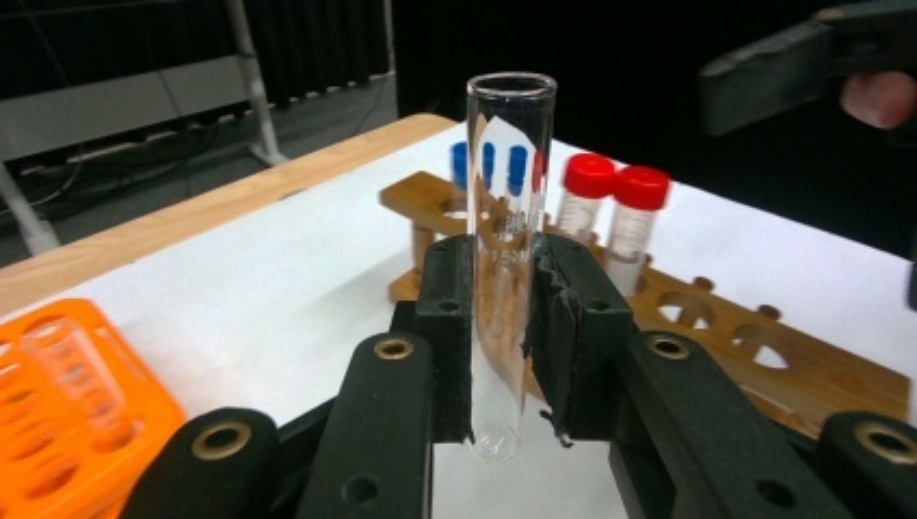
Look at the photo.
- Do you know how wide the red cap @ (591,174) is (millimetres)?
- Roughly 19 mm.
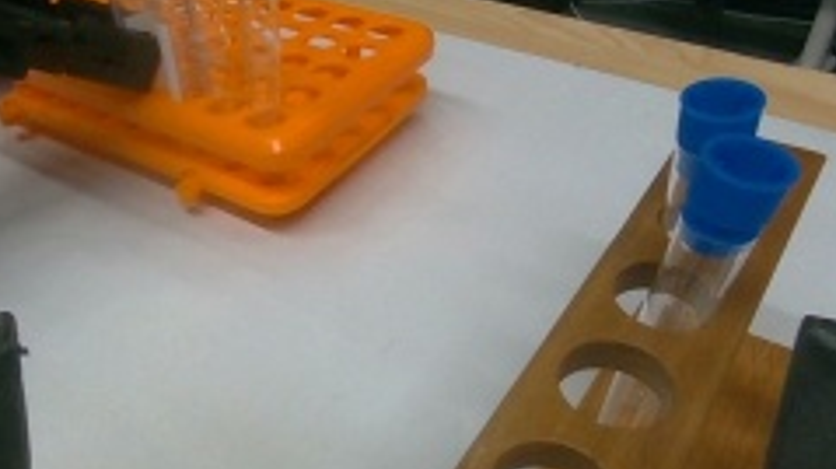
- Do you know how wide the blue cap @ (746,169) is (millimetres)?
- Roughly 14 mm.
